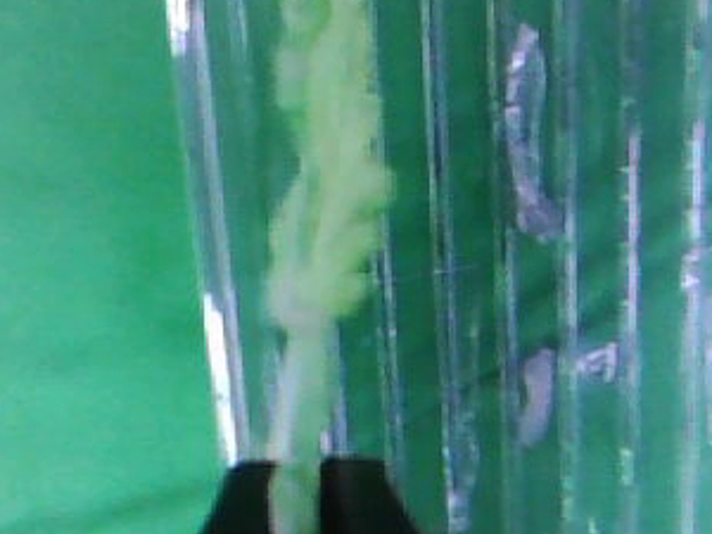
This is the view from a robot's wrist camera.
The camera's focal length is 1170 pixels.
is point (x=544, y=5) further away than 47 centimeters from cam No.
is point (x=8, y=528) further away than 30 centimeters from cam No.
is point (x=176, y=79) further away than 10 centimeters from cam Yes.
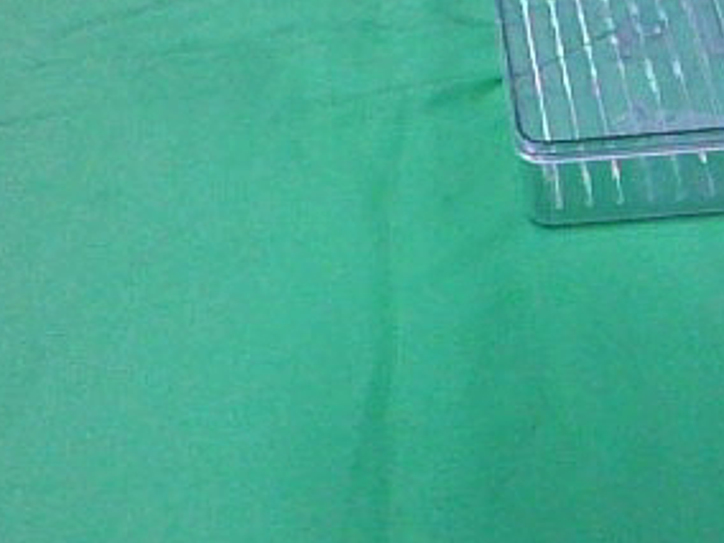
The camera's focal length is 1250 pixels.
is point (x=526, y=164) further away than 100 centimeters from cam No.
is point (x=291, y=490) further away than 85 centimeters from cam No.
is point (x=121, y=62) further away than 120 centimeters from cam No.
